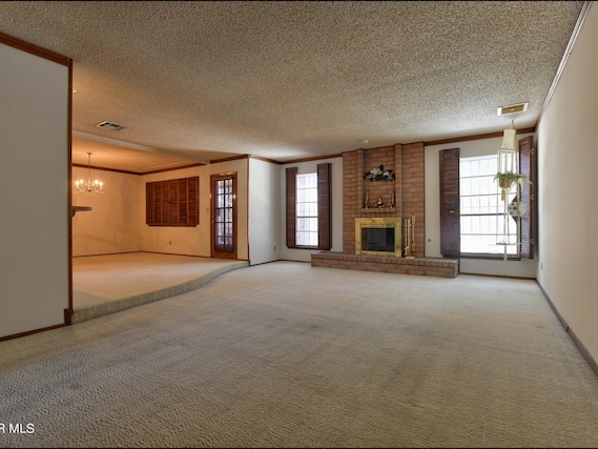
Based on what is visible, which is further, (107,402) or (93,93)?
(93,93)

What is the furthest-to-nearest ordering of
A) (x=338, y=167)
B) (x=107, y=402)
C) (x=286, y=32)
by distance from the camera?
(x=338, y=167) > (x=286, y=32) > (x=107, y=402)

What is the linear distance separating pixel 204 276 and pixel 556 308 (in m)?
4.55

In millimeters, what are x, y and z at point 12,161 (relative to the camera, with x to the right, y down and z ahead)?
(-2261, -496, 2467)

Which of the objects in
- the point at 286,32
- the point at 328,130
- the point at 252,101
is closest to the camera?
the point at 286,32

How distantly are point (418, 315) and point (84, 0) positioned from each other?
3795 millimetres

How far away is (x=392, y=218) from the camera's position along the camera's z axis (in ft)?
20.5

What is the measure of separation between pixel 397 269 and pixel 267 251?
123 inches

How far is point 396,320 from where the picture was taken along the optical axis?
311 cm

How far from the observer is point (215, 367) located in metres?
2.11

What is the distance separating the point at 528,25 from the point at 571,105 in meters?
0.81

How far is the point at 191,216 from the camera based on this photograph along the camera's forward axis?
8.24 meters

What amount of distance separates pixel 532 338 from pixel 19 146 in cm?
450

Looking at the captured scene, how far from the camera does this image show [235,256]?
23.7ft

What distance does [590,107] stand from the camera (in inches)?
84.3

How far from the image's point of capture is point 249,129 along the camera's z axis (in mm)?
5110

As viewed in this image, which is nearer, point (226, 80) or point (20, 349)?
point (20, 349)

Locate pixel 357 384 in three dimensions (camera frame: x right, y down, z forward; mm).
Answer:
(353, 961, 1891)

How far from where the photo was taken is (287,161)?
7.79 metres

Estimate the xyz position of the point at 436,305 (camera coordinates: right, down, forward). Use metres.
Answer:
(1.59, 0.94, 3.64)

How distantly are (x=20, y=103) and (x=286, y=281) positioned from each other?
12.6ft

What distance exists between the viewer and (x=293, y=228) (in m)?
7.67

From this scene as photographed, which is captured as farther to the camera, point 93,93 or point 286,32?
point 93,93
